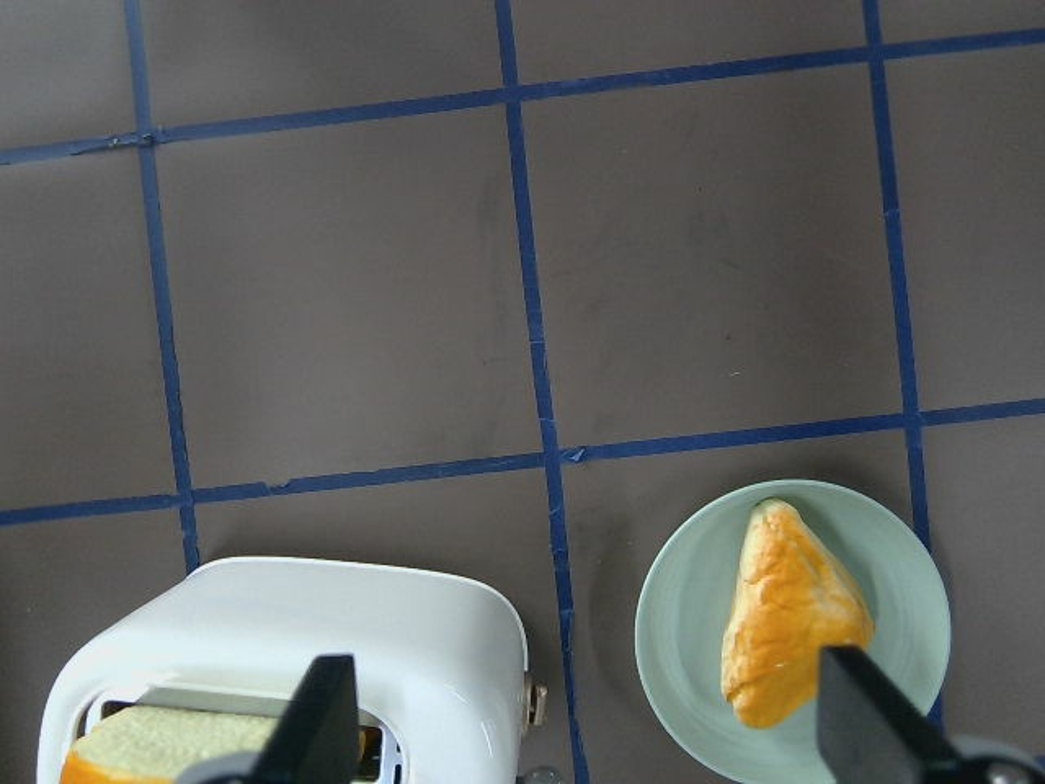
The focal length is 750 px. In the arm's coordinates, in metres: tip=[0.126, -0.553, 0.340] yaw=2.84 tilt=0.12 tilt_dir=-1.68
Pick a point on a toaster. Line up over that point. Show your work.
Toaster: at (448, 694)
Going straight down, the gripper lands at: (559, 492)
Offset right in the picture ~ -0.054 m
Offset up in the picture ~ -0.075 m
Picture right, in the arm's axes = (cos(yaw), sin(yaw)) = (cos(2.84), sin(2.84)) = (-0.955, 0.297)
Picture up, in the arm's axes = (-sin(yaw), cos(yaw)) = (-0.297, -0.955)
Move = offset right * picture right + offset up * picture up = -0.054 * (-0.955, 0.297) + (-0.075) * (-0.297, -0.955) = (0.074, 0.056) m
Goal = tip + move = (0.126, -0.553) + (0.074, 0.056) = (0.200, -0.497) m
Distance to move = sqrt(0.074**2 + 0.056**2) = 0.093 m
Lined up already (within 0.02 m)? 0.093 >= 0.02, so no
